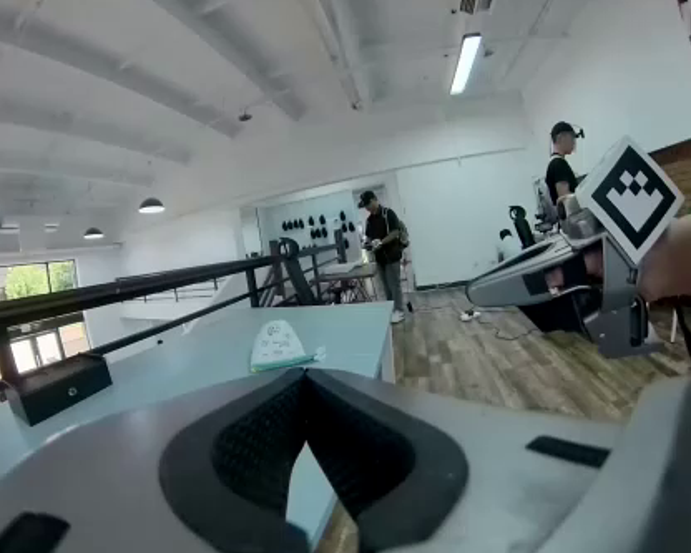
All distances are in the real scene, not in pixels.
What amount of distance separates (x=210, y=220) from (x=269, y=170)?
181.0 cm

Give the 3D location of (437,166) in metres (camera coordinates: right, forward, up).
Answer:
(1.754, 4.339, 1.982)

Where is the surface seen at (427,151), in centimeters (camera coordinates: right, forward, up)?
(158.0, 429.0, 226.2)

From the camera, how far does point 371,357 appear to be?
25.30 inches

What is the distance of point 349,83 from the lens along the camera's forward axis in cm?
342.8

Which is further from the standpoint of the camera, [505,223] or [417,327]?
[505,223]

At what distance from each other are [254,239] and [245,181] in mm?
1365

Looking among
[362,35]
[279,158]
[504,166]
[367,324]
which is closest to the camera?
[367,324]

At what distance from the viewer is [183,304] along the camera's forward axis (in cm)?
533.5

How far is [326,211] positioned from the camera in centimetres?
571.9

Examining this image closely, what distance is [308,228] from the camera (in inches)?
231.35

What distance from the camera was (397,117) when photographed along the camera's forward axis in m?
4.25

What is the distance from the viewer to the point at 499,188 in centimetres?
419.7

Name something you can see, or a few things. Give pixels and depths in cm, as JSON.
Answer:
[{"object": "pouch", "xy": [281, 349], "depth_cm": 67.4}]

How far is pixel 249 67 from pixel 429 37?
2.67m

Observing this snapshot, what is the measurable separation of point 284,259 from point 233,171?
14.196 feet

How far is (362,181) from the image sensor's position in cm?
496.0

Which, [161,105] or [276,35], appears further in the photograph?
[161,105]
